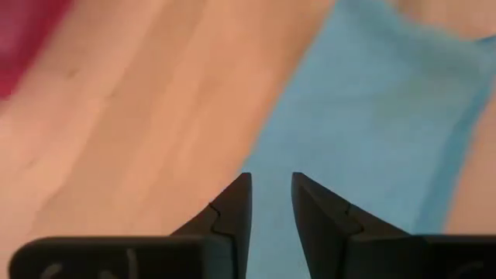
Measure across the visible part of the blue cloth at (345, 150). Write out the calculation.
True size ≈ 14.8 cm
Edge pixels: (267, 122), (452, 188)
Size in the image = √((452 − 267)² + (188 − 122)²) = 196 px
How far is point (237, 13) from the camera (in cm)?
25.1
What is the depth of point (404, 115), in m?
0.21
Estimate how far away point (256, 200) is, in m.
0.19
